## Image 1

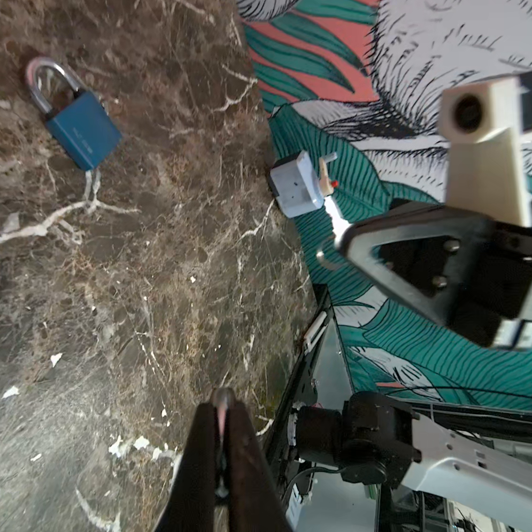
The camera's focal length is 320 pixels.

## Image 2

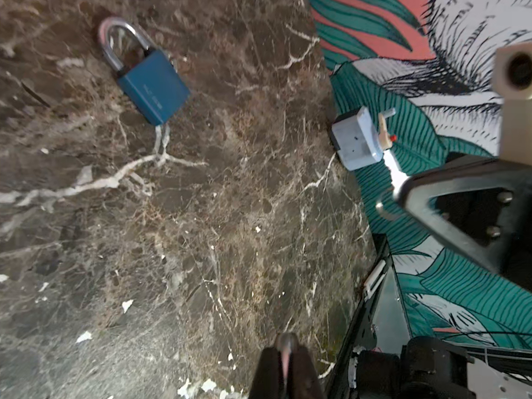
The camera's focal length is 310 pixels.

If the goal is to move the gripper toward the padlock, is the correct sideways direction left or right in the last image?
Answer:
left
